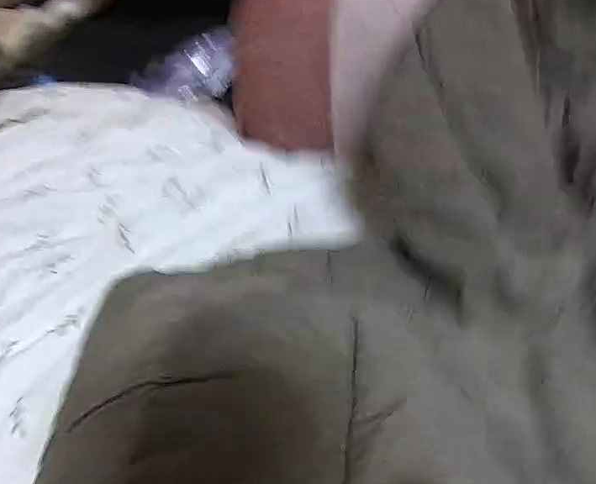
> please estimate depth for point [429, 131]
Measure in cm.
Maybe 26.8 centimetres.
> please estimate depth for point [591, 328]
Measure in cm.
Maybe 23.3 centimetres.
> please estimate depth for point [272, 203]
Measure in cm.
Maybe 36.4 centimetres.
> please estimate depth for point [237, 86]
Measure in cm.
Maybe 46.7 centimetres.
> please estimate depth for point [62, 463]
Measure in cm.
Maybe 18.2 centimetres.
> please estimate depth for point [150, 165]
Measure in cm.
Maybe 41.0 centimetres.
